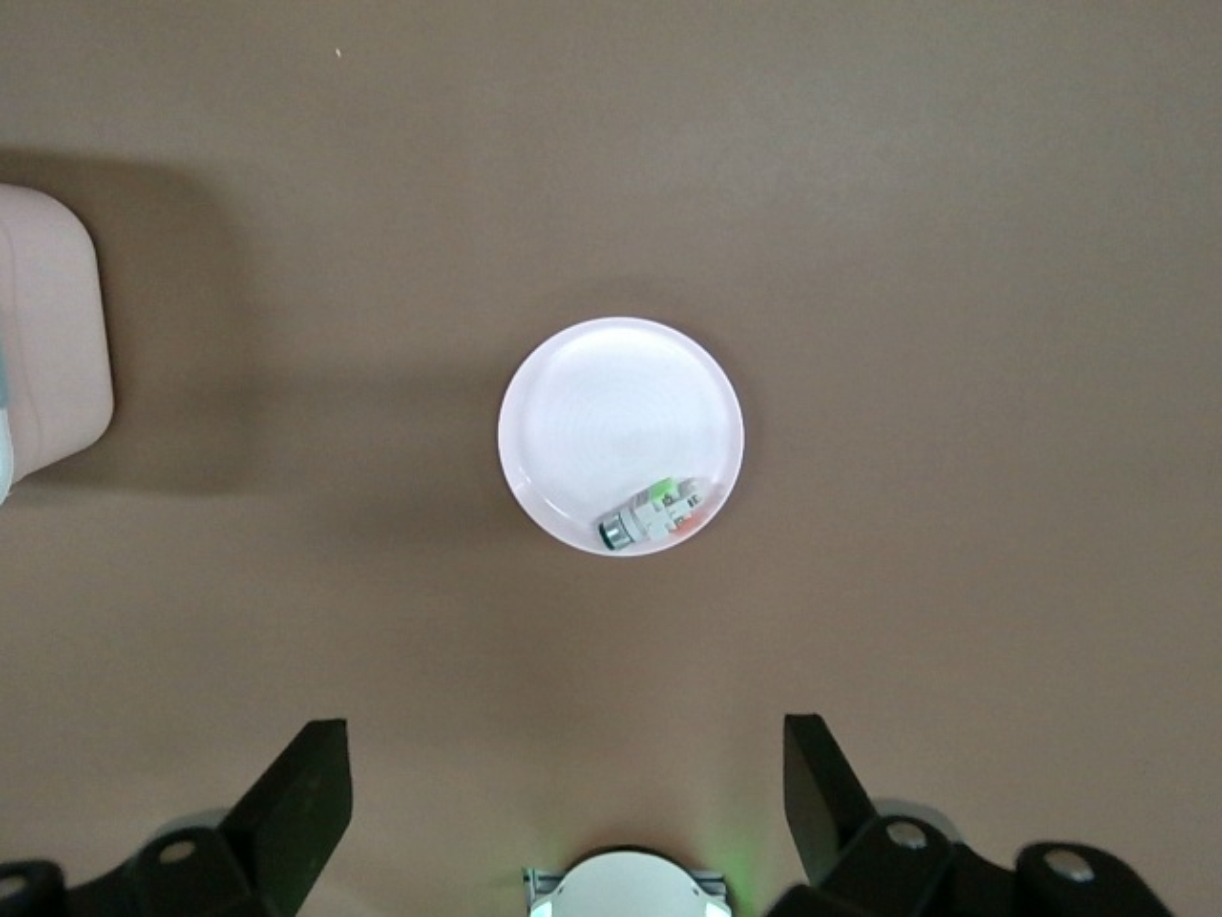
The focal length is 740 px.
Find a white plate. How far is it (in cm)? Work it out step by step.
Position in the image: (621, 405)
Opposite edges: (499, 436), (743, 436)
Span in the image = 743 - 499 = 244 px
True span ~ 18.4 cm
Depth = focal length * true span / span in the image = 740 * 18.4 / 244 = 55.8 cm
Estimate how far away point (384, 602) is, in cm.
62.2
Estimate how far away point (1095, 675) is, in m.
0.60
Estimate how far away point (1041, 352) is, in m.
0.54
